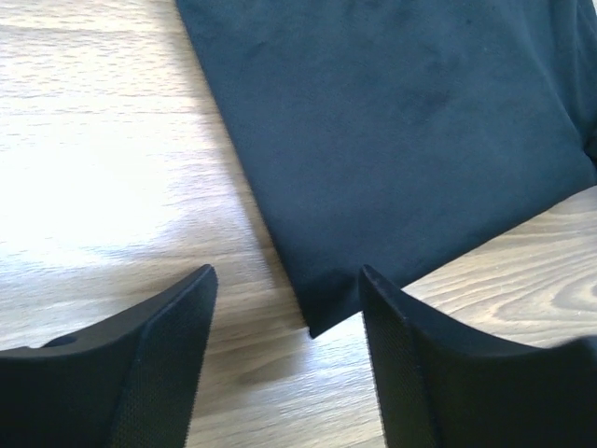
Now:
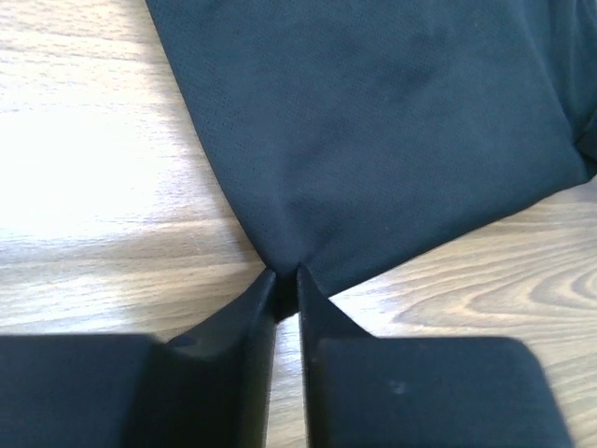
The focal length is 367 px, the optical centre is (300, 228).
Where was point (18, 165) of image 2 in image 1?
[97, 212]
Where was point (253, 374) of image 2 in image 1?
on the gripper
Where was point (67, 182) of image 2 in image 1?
[138, 224]
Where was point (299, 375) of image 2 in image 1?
[346, 387]
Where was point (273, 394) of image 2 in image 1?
[321, 405]
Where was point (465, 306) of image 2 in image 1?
[493, 315]
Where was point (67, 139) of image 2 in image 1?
[137, 186]
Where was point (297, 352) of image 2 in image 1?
[342, 365]
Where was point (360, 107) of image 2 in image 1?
[387, 139]
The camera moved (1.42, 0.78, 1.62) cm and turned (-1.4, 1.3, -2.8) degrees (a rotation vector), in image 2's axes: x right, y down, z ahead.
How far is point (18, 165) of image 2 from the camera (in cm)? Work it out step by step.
Same point in image 1: (97, 212)
Lens distortion: small
Without the rotation = (97, 212) rotated by (1.4, -1.3, 2.8) degrees = (87, 192)
Shift in x = 87 - 18 = 69 px
Pixels from centre = 87 - 300 = -213 px
Depth = (focal length * move right - pixels from centre * move ahead) / shift = (367 * 1.42 - (-213) * 1.62) / 69 = (521.14 - (-345.06)) / 69 = 866.2 / 69 = 12.6 cm
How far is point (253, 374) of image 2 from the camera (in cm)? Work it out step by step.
Same point in image 1: it moves with the camera, so can't triangulate
Depth by eye: about 8.4 cm
